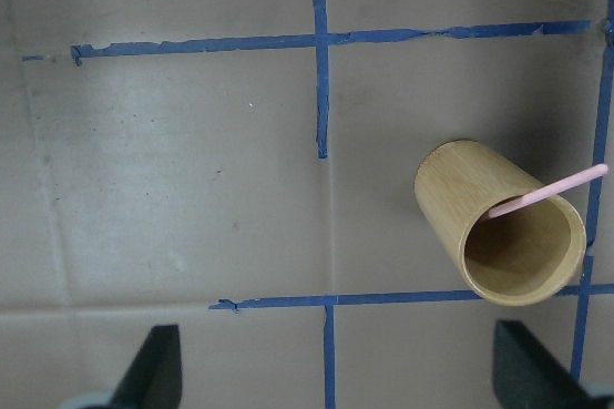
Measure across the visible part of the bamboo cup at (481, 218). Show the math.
Real size: about 14.3 cm
Endpoints: (417, 173), (568, 280)
Size in the image = sqrt((568 - 417)^2 + (280 - 173)^2) = 185 px
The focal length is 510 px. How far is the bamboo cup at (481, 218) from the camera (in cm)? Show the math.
Depth = focal length * real size / size in the image = 510 * 14.3 / 185 = 39.4 cm
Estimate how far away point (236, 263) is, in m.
0.472
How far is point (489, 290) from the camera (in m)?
0.341
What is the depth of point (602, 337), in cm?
49.0
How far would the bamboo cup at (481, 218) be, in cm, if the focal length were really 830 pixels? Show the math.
Depth = focal length * real size / size in the image = 830 * 14.3 / 185 = 64.2 cm
